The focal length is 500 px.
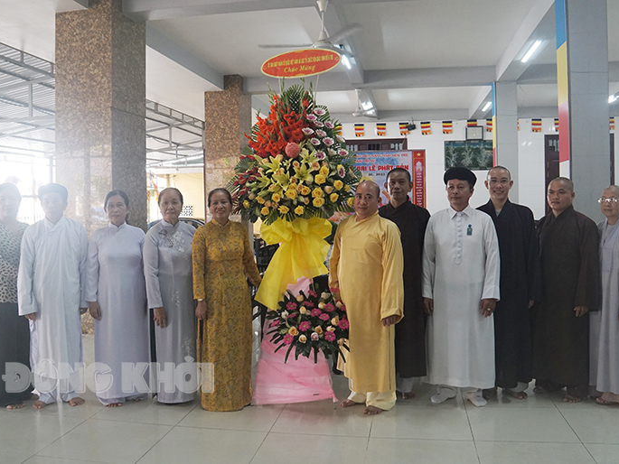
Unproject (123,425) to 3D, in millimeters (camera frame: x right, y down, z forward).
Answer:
(-1210, 1260, 3236)

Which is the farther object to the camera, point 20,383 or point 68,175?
point 68,175

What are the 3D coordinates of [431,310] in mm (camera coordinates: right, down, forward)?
(862, 552, 3538)

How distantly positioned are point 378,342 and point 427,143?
11867mm

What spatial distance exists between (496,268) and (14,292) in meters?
3.39

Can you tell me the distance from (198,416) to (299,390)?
2.33 ft

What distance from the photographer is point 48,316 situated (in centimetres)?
347

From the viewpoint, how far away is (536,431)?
309 cm

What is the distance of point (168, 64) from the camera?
8.16 m

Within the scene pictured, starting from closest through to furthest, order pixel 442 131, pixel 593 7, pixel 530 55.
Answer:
pixel 593 7, pixel 530 55, pixel 442 131

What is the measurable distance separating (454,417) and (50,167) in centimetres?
1472

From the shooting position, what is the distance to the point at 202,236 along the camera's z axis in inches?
134

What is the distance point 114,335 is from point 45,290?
0.56 meters

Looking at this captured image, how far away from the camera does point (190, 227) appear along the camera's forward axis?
3654 millimetres

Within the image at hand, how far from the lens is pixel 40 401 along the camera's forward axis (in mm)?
3555

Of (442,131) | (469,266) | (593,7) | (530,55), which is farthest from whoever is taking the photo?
(442,131)

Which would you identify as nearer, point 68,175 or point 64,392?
point 64,392

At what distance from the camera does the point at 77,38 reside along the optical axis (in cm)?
543

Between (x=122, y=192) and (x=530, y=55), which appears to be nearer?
(x=122, y=192)

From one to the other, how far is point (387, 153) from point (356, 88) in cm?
480

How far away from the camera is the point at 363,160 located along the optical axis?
18.1ft

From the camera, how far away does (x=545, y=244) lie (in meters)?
3.66

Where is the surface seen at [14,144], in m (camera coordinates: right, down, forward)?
(-8.47, -2.50, 14.24)
